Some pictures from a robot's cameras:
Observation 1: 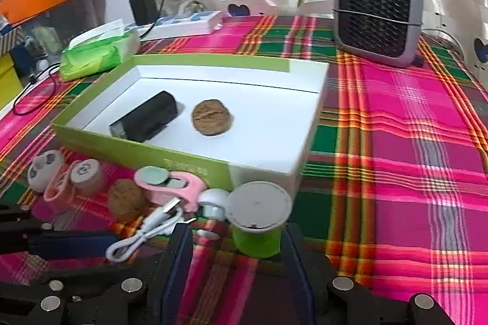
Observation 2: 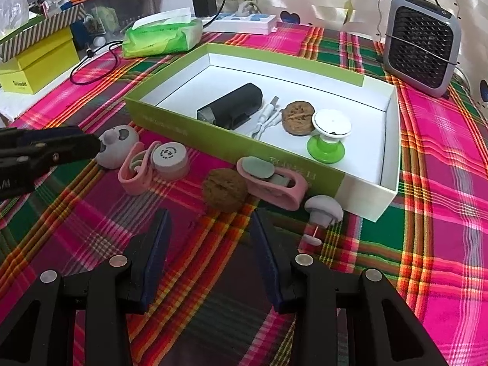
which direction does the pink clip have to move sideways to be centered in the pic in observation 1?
right
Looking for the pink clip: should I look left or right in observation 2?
left
